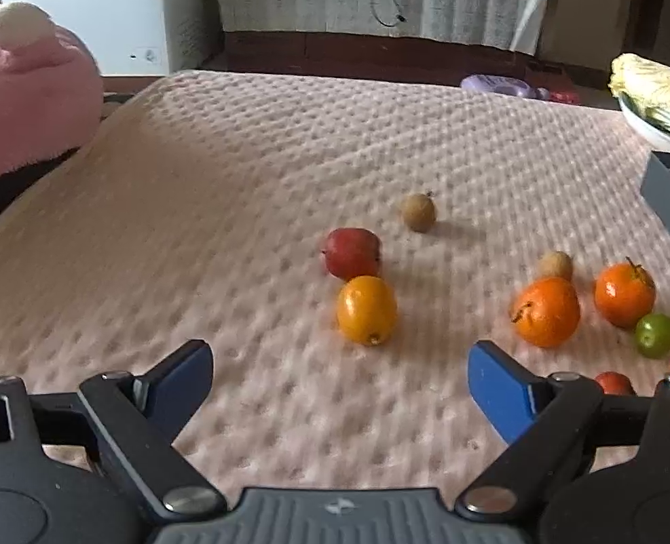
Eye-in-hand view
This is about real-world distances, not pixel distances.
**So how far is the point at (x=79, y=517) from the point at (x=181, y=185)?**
Approximately 35.8 centimeters.

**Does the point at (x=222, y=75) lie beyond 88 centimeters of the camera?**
No.

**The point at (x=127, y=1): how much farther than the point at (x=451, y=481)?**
Approximately 128.4 centimeters.

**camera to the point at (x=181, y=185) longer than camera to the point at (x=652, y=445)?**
Yes.

